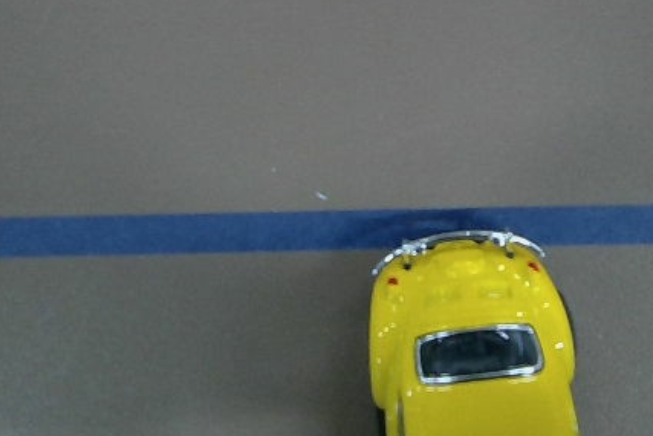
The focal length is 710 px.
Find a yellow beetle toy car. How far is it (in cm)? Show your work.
Position in the image: (473, 355)
Opposite edges: (370, 374), (574, 358)
Span in pixels = √((574 − 370)² + (374 − 358)²) = 205 px
Actual span ≈ 4.1 cm
Distance = focal length × actual span / span in pixels = 710 × 4.1 / 205 = 14.2 cm
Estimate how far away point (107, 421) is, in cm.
17.9
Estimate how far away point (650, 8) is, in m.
0.191
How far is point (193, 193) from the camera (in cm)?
18.5
